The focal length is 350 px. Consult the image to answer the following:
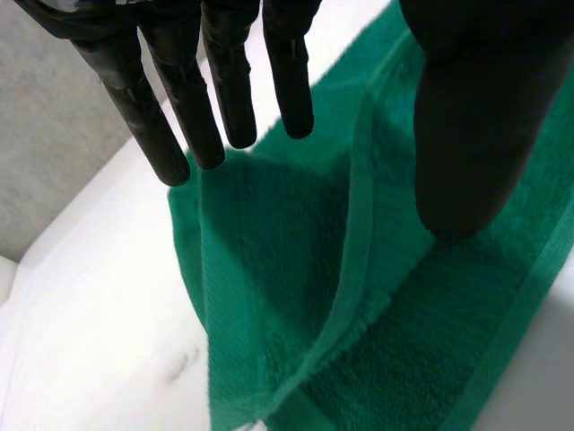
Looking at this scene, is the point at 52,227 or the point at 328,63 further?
the point at 52,227

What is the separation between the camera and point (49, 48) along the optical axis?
0.565 m

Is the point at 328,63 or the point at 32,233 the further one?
the point at 32,233

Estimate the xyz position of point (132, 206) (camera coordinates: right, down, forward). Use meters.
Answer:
(-0.185, -0.015, 0.418)

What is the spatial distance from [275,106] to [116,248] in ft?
0.730

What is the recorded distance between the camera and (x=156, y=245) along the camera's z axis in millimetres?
315

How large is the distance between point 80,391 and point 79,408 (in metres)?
0.014

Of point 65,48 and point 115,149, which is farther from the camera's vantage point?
point 115,149

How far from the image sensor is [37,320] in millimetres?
392

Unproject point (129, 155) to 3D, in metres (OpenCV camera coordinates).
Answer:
(-0.263, -0.104, 0.582)

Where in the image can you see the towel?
(359,297)

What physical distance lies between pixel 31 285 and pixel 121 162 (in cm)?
23.0

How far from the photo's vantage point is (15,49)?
547mm

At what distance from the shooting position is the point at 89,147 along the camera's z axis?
0.645 m

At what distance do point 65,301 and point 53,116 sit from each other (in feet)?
1.272

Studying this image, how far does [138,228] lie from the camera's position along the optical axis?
36.5cm

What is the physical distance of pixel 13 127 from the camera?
22.89 inches

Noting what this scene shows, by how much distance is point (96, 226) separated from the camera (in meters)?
0.460
